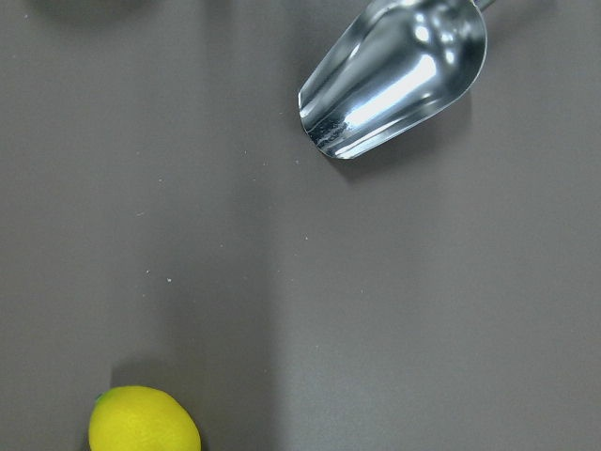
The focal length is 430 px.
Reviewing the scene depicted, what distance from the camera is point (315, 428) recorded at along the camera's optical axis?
0.349 metres

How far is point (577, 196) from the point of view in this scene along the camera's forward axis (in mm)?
343

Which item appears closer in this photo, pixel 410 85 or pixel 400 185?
pixel 410 85

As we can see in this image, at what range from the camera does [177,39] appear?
1.206ft

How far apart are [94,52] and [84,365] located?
265 millimetres

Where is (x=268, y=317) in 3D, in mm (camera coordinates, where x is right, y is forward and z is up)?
(-27, 354, -76)

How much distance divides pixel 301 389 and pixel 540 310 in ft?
0.653

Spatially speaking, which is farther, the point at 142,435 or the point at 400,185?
the point at 400,185

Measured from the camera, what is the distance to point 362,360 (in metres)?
0.349

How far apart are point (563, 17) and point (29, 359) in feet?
1.717

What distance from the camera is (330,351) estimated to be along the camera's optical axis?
1.149ft

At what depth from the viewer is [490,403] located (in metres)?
0.342

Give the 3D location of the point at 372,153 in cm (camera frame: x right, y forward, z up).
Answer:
(5.7, 35.3, 5.7)

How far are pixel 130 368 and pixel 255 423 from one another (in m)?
0.113

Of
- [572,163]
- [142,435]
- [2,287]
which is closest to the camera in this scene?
[142,435]

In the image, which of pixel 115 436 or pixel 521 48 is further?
pixel 521 48

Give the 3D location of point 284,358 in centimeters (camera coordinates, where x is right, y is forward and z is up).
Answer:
(-1.4, 35.2, -10.9)

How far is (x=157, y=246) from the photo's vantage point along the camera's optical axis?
14.24 inches

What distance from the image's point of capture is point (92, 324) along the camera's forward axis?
0.363m

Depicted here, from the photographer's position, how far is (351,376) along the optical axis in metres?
0.349

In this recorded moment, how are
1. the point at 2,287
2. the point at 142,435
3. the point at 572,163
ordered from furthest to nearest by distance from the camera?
the point at 2,287, the point at 572,163, the point at 142,435

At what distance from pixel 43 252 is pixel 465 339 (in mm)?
356

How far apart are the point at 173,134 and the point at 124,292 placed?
0.138 metres
